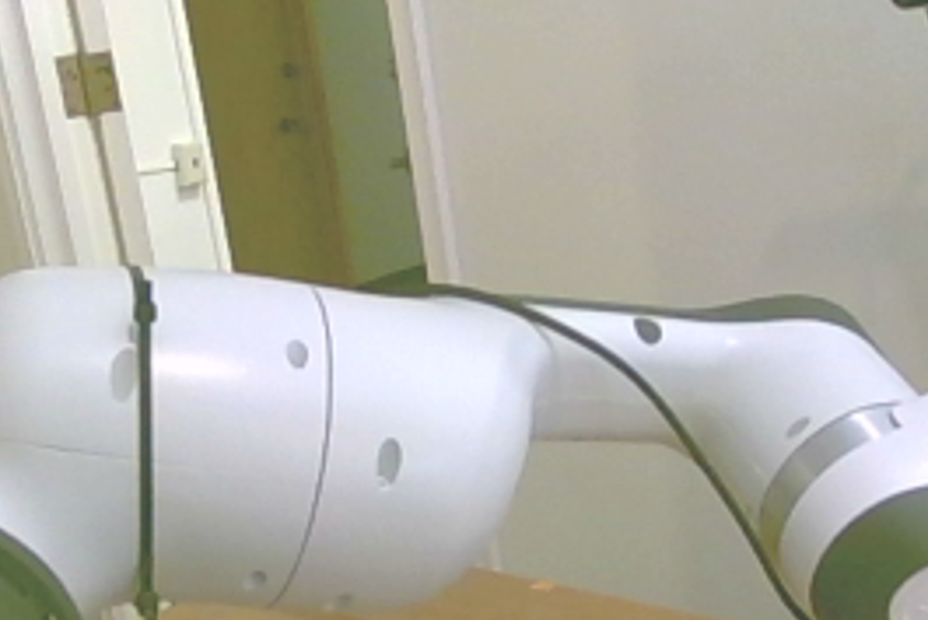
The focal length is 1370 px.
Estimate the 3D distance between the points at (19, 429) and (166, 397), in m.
0.041
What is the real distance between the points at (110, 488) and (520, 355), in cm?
16.2
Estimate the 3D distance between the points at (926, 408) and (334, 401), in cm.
25.2
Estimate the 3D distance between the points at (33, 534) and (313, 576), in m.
0.083
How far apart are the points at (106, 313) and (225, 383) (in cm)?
4.1
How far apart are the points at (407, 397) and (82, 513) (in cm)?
10.1
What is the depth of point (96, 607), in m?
0.412
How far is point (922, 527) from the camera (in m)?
0.514
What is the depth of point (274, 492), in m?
0.408
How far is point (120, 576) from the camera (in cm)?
40.6
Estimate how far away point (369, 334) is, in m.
0.431
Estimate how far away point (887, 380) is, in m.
0.577
